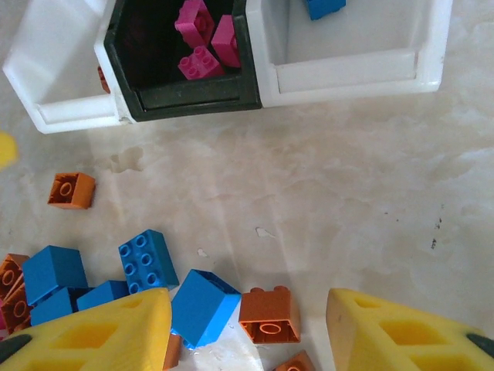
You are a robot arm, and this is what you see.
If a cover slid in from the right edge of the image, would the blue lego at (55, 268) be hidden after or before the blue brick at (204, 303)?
after
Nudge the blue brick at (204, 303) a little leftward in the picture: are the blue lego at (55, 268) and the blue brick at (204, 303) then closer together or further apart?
closer together
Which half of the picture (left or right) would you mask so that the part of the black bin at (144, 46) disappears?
left
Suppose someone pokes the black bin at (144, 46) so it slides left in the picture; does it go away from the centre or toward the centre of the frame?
away from the centre
